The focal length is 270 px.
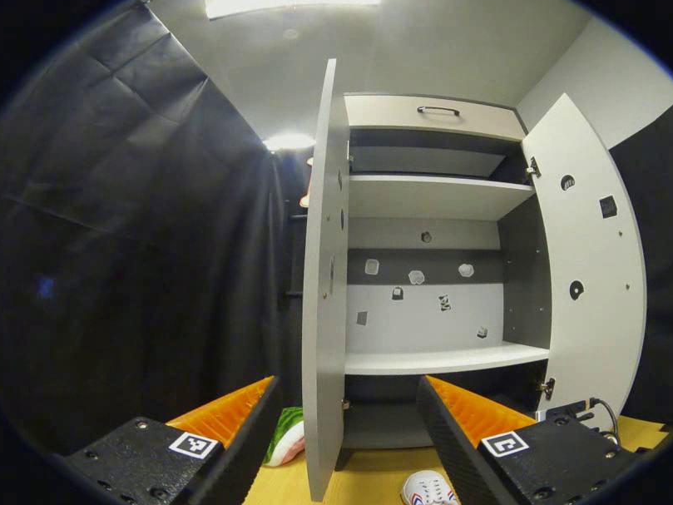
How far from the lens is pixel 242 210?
1003 millimetres

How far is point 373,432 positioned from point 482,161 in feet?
2.933

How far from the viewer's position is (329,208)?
0.306 meters

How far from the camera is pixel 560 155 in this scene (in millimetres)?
378

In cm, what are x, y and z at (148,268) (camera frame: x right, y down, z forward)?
(-49.0, 4.1, 56.5)

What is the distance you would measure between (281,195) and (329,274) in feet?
2.843

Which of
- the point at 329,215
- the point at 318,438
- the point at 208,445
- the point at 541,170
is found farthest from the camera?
the point at 541,170

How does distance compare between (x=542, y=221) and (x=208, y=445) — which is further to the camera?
(x=542, y=221)

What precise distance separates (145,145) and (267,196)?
61.2 centimetres

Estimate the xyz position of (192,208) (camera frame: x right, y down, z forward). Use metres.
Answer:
(-0.450, -0.159, 0.735)

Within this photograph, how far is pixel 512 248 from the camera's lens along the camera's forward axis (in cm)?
62.4

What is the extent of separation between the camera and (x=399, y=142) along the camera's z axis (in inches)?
25.52

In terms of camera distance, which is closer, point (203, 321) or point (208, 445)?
point (208, 445)

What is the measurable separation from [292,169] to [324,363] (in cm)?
103.9

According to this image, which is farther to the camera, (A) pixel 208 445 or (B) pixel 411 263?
(B) pixel 411 263

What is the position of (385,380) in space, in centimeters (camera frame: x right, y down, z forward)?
(13.6, 41.2, 66.4)

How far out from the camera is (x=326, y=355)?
274 millimetres

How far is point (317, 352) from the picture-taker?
22.7cm

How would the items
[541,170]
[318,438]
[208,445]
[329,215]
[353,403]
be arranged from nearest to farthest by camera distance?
1. [208,445]
2. [318,438]
3. [329,215]
4. [541,170]
5. [353,403]

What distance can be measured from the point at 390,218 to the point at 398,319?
1.050ft

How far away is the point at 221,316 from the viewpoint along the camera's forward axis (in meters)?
0.836

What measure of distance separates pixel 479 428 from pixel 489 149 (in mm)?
772

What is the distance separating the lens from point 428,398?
125 millimetres
